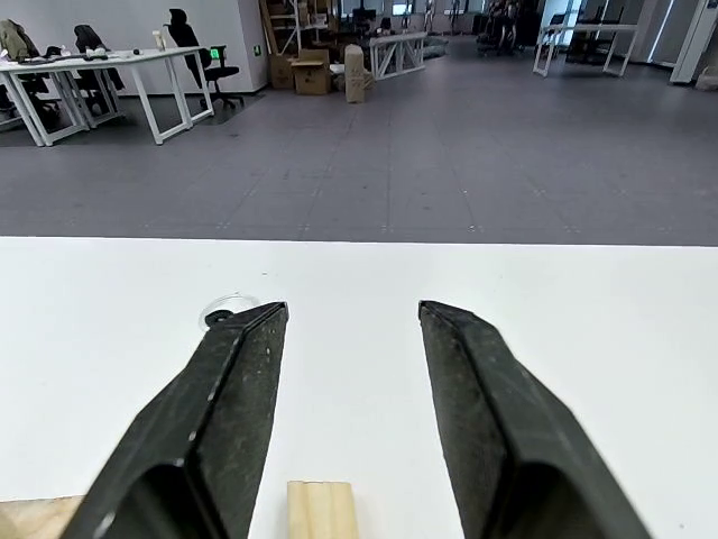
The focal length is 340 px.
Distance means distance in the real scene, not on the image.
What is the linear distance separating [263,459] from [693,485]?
10.41 inches

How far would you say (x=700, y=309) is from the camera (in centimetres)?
30.9

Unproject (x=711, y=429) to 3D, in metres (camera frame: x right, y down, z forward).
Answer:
(0.239, 0.093, 0.223)

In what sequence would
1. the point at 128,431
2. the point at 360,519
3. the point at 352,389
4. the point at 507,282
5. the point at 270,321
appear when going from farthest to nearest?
the point at 507,282 → the point at 352,389 → the point at 360,519 → the point at 270,321 → the point at 128,431

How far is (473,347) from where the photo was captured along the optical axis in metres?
0.066

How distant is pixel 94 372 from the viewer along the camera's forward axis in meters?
0.281

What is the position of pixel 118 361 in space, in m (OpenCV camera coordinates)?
(-0.201, 0.060, 0.290)

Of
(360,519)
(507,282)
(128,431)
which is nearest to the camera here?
(128,431)

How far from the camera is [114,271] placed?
1.279 ft

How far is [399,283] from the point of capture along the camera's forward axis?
1.164 feet

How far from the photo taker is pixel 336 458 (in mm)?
220

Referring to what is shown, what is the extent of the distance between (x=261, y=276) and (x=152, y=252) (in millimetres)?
157

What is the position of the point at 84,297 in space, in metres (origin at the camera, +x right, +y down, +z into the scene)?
(-0.284, 0.007, 0.358)

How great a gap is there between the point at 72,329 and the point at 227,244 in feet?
0.582

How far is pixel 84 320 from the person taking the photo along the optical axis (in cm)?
33.0

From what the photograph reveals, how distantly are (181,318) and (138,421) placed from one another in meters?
0.301

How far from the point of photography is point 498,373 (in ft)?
0.197

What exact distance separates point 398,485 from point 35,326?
1.195 feet

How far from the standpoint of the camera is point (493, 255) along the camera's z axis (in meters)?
0.387

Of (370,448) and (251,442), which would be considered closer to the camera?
(251,442)

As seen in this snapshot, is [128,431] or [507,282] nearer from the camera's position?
[128,431]

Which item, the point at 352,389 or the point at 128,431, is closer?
the point at 128,431

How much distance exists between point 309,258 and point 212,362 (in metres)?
0.336
